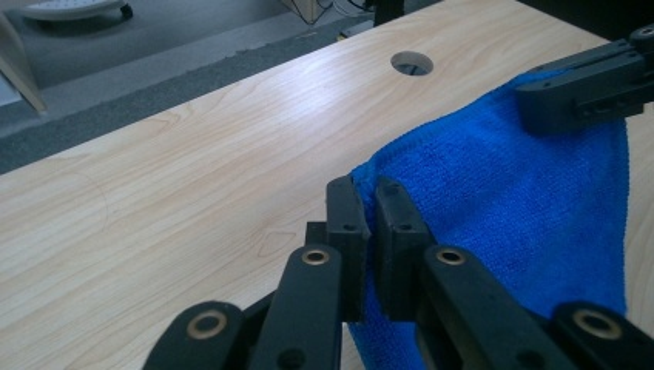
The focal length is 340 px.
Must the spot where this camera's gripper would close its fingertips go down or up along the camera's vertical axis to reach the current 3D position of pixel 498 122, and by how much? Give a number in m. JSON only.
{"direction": "up", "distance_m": 0.033}

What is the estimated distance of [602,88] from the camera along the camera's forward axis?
12.4 cm

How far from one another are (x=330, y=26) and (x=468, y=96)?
137.6cm

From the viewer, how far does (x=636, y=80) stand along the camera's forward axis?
0.121 metres

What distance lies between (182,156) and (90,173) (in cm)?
7.4

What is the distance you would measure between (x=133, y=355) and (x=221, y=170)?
0.144m

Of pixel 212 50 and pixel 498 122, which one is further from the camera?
pixel 212 50

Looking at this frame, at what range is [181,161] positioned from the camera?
0.938ft

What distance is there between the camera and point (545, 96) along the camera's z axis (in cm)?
13.0

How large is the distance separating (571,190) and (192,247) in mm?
228

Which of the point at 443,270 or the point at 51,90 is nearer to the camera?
the point at 443,270

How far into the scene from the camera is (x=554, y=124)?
5.25 inches

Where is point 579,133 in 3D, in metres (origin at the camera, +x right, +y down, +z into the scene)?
(0.110, -0.022, 0.144)

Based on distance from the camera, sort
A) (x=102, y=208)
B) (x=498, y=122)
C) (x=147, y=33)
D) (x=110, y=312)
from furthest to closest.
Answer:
(x=147, y=33) → (x=102, y=208) → (x=110, y=312) → (x=498, y=122)

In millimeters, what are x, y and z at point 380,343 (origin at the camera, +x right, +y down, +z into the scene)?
(15, 45, 95)

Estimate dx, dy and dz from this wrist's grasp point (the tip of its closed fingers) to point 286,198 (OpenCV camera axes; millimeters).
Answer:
(-42, 4, 154)

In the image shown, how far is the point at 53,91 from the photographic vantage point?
1.214 m

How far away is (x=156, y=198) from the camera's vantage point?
0.862 ft

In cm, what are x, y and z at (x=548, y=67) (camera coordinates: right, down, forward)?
(9.5, -5.0, 14.2)

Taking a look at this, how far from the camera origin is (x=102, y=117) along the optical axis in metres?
1.134

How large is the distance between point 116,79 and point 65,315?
1321 millimetres

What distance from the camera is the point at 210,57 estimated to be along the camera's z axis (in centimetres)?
136.1

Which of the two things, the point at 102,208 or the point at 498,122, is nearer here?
the point at 498,122

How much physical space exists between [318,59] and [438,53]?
5.74 inches

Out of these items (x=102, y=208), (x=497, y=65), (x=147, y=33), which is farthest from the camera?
(x=147, y=33)

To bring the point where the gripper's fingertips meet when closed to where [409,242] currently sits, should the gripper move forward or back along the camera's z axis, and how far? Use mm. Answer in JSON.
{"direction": "back", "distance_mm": 38}

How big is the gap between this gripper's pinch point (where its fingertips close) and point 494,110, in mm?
79
